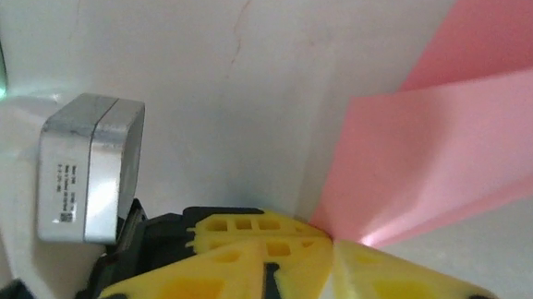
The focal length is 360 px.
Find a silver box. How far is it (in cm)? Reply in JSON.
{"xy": [88, 168], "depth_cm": 11.4}
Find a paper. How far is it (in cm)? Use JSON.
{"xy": [462, 145], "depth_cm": 13.1}
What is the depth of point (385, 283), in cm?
7.0
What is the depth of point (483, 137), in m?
0.13
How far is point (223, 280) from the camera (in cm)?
7.0
